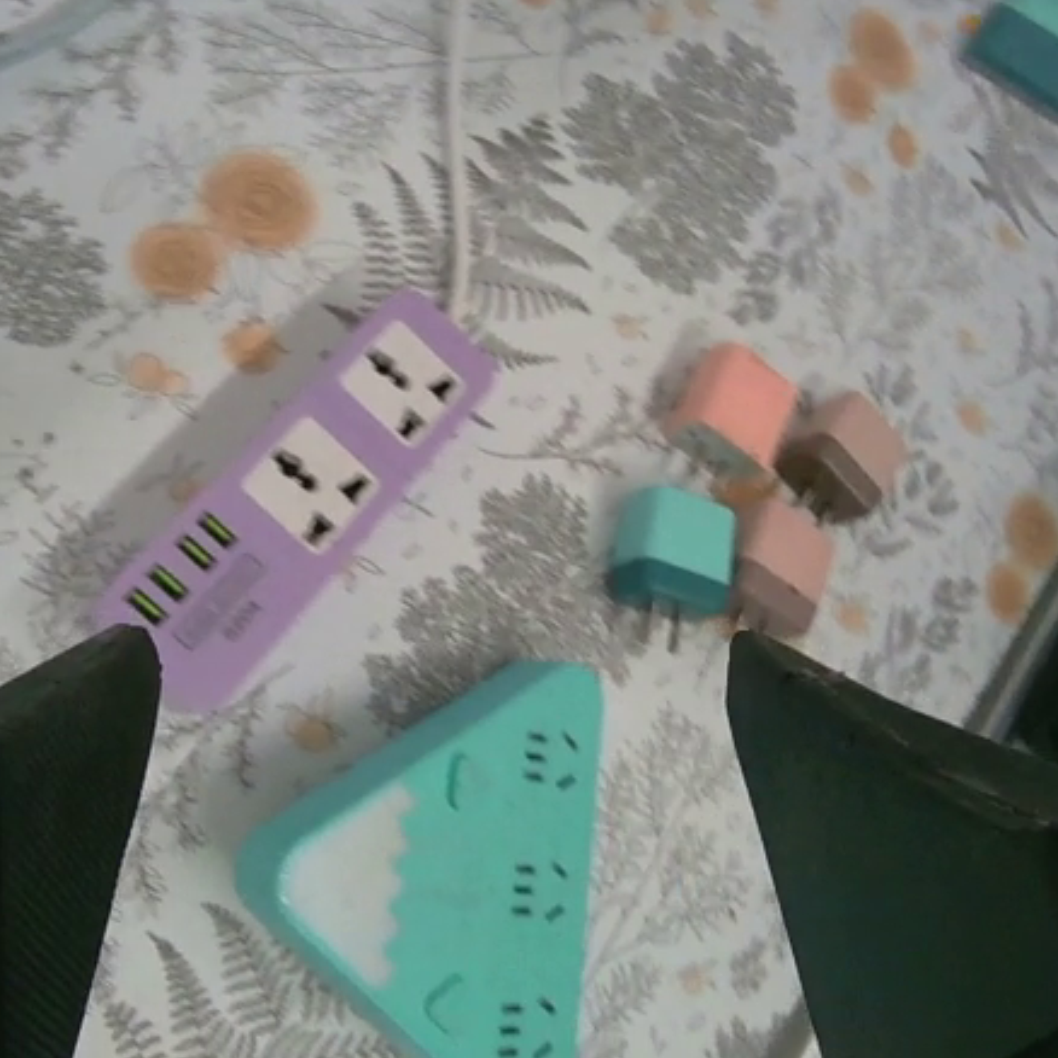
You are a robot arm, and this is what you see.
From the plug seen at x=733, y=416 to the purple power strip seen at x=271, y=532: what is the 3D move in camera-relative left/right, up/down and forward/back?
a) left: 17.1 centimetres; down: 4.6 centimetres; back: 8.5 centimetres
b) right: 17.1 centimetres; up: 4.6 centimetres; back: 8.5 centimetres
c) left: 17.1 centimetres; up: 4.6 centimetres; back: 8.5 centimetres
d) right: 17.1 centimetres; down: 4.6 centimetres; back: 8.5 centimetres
a
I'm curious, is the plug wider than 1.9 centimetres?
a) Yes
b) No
a
